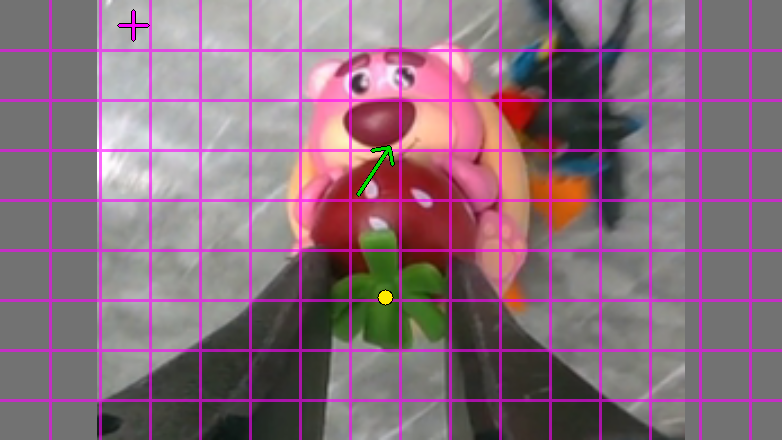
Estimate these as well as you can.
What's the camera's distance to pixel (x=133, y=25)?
30.9 cm.
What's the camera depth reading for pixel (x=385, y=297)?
15.2 cm.
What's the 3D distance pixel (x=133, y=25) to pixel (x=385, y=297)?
20.1 cm.
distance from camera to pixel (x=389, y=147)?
17.0 cm.
